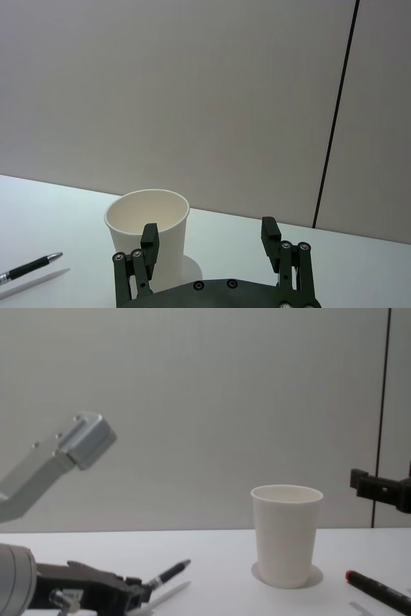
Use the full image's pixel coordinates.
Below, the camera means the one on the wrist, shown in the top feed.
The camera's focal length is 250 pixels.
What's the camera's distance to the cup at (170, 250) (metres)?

0.25 metres

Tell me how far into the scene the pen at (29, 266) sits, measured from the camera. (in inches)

12 inches

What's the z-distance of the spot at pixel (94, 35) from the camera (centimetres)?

41 centimetres

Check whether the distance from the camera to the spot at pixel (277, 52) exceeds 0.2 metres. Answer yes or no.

Yes

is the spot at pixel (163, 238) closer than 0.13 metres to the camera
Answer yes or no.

No

